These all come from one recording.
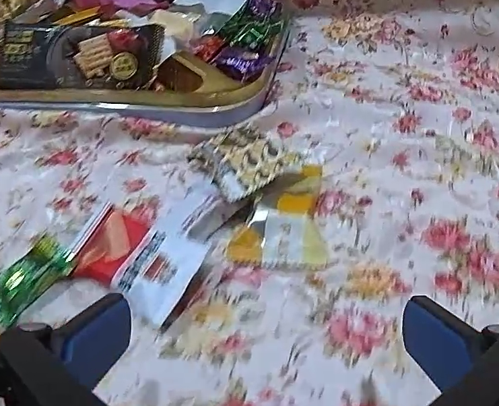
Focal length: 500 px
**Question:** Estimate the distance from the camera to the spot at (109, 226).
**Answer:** 0.270 metres

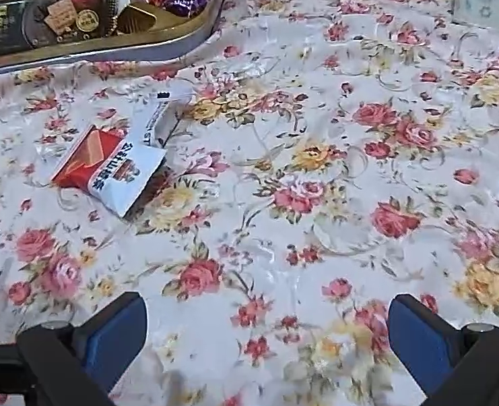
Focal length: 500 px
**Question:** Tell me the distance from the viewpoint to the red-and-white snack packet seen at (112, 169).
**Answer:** 0.297 metres

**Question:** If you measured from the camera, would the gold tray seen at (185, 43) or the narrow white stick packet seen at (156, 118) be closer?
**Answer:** the narrow white stick packet

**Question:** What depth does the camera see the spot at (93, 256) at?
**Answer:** 0.277 metres

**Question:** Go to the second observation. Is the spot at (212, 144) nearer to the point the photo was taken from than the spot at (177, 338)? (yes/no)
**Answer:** no

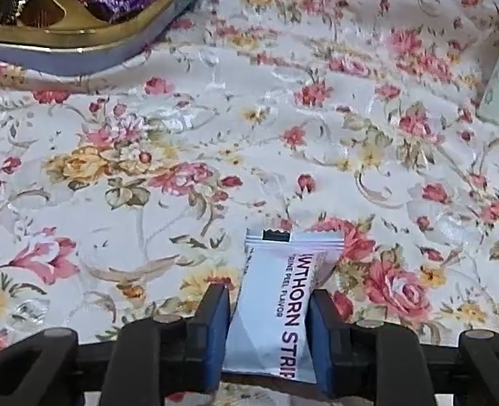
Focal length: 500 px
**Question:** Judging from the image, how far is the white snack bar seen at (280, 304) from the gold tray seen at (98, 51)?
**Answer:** 0.178 metres

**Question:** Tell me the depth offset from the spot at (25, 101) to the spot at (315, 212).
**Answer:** -0.032 metres

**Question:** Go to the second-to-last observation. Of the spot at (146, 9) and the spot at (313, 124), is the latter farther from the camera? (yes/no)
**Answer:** no

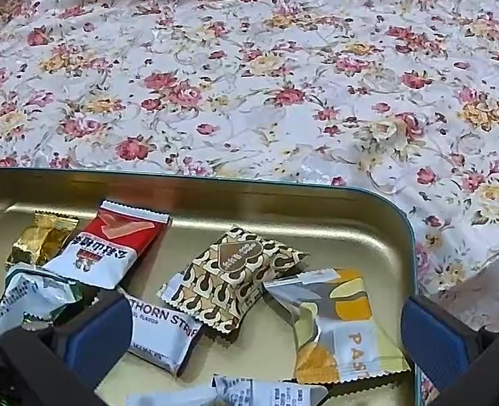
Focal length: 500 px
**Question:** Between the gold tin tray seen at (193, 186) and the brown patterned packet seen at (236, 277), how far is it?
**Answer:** 0.072 metres

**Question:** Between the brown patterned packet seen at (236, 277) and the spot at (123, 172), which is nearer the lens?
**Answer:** the brown patterned packet seen at (236, 277)

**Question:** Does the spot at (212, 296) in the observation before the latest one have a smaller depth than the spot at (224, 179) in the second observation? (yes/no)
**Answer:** yes

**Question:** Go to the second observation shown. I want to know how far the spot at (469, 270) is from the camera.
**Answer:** 0.235 metres

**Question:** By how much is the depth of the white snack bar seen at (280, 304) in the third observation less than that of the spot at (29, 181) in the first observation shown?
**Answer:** 0.186 metres

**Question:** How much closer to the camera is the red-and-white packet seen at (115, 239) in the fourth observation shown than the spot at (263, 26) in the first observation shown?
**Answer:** 0.095 metres

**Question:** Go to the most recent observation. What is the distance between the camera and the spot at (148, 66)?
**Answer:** 0.425 metres

